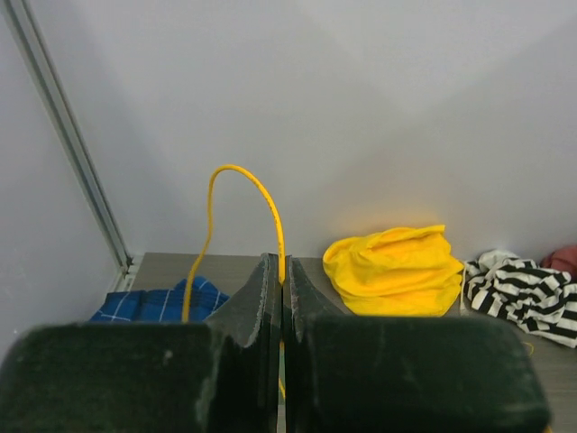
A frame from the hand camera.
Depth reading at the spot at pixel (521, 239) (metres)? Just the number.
0.854
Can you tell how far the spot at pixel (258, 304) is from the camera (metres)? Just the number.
0.089
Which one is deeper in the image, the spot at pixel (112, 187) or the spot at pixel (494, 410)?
spot at pixel (112, 187)
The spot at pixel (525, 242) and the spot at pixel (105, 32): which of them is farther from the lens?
spot at pixel (525, 242)
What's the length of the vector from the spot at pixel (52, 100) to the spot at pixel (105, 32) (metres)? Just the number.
0.156
